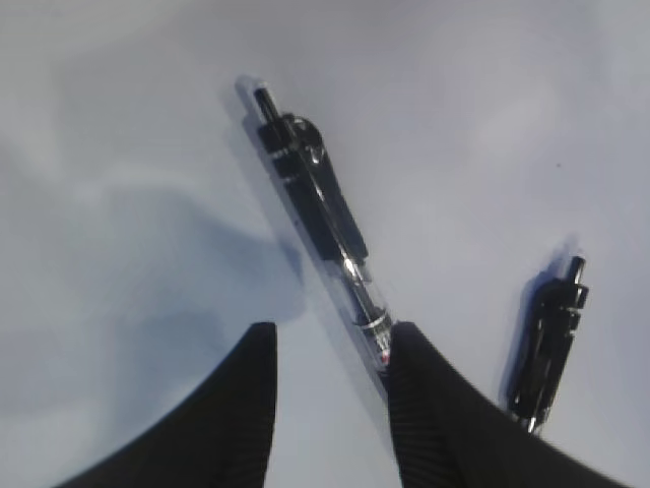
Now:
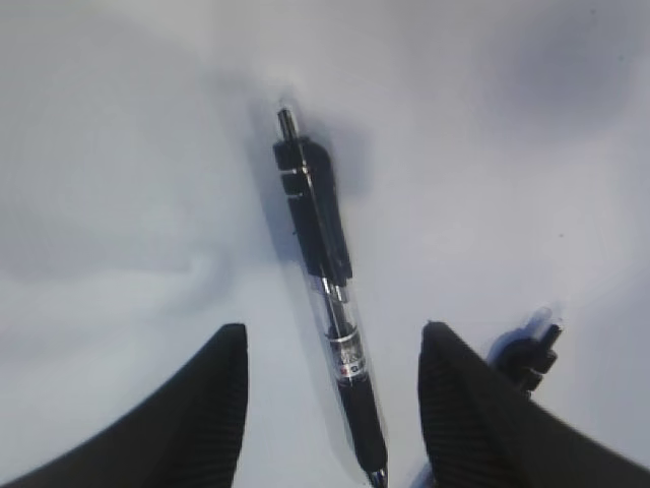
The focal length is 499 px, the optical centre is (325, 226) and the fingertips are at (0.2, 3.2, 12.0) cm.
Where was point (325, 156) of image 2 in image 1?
[314, 130]
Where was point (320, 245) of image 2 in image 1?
[327, 228]
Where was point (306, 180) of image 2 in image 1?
[299, 158]
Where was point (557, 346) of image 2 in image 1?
[582, 280]
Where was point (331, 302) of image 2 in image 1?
[354, 286]
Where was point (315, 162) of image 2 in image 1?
[304, 138]
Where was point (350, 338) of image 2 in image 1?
[382, 320]
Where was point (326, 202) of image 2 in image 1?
[324, 178]
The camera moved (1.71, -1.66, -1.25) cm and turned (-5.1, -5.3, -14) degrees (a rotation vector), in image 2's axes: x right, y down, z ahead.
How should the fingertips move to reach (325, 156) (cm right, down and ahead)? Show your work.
Match in image 1: (314, 130)
Lens distortion: small
Corrected for the turn = (314, 130) rotated by (5.1, 5.3, 14) degrees = (390, 89)
Parallax in y = 89 - 156 = -67 px
Pixels from centre = 89 - 226 = -137 px
Depth = (focal length · move down - pixels from centre · move ahead) / parallax = (499 · (-1.66) - (-137) · (-1.25)) / (-67) = (-828.34 - 171.25) / (-67) = -999.59 / (-67) = 14.9 cm
Right of the camera = (x - centre x) · depth / focal length = (325 - 325) · 14.9 / 499 = 0.0 cm
Down from the camera = (y - centre y) · depth / focal length = (156 - 226) · 14.9 / 499 = -2.1 cm
From the fingertips = (right, down, depth) - fingertips = (0.0, -2.1, 14.9) - (0.2, 3.2, 12.0) = (-0.2, -5.3, 2.9) cm
If I closed now, would that point be between the fingertips? no
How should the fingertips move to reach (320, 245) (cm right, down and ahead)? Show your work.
Match in image 1: (327, 228)
Lens distortion: small
Corrected for the turn = (327, 228) rotated by (5.1, 5.3, 14) degrees = (378, 190)
Parallax in x = 378 - 320 = 58 px
Pixels from centre = 378 - 325 = 53 px
Depth = (focal length · move right - pixels from centre · move ahead) / parallax = (499 · 1.71 - 53 · (-1.25)) / 58 = (853.29 - (-66.25)) / 58 = 919.54 / 58 = 15.9 cm
Right of the camera = (x - centre x) · depth / focal length = (320 - 325) · 15.9 / 499 = -0.2 cm
Down from the camera = (y - centre y) · depth / focal length = (245 - 226) · 15.9 / 499 = 0.6 cm
From the fingertips = (right, down, depth) - fingertips = (-0.2, 0.6, 15.9) - (0.2, 3.2, 12.0) = (-0.4, -2.6, 3.9) cm
If I closed now, would that point be between the fingertips? no
